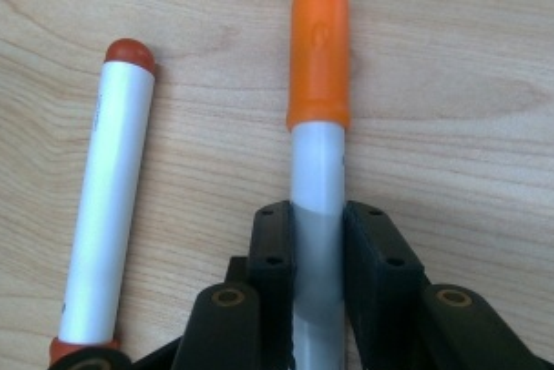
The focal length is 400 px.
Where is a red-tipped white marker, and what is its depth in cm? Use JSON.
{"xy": [104, 195], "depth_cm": 11.2}
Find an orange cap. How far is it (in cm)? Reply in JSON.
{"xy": [319, 73], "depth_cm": 9.1}
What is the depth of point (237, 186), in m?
0.12
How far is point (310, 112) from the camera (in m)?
0.09
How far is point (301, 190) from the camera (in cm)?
9.2
